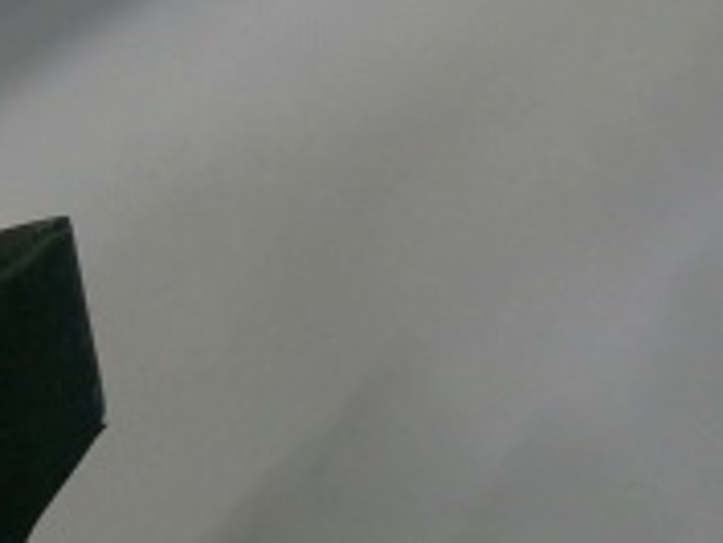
Question: Depth reading at the surface at (406, 218)?
A) 32.1 cm
B) 7.2 cm
C) 15.3 cm
D) 3.4 cm
Answer: C

Question: The surface at (443, 59) from the surface at (287, 344), distance?
A) 6.5 cm
B) 3.4 cm
Answer: A

Question: Please report the distance between the lens and the surface at (443, 59).
A) 17.0 cm
B) 11.7 cm
Answer: A

